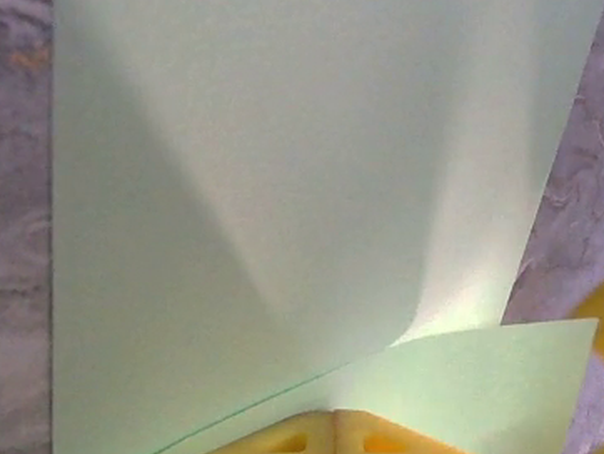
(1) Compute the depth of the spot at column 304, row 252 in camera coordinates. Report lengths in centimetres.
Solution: 7.8 centimetres from the camera.
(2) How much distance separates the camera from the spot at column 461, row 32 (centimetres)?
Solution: Around 8.7 centimetres.
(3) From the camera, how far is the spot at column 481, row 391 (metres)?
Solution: I'd say 0.117 metres.
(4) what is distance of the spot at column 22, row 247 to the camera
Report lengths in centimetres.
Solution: I'd estimate 5.0 centimetres.
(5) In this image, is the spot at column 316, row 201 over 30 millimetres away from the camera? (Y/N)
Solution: Y.
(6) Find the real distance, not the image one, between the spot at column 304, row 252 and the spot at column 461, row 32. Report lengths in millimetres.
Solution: That's roughly 38 millimetres.
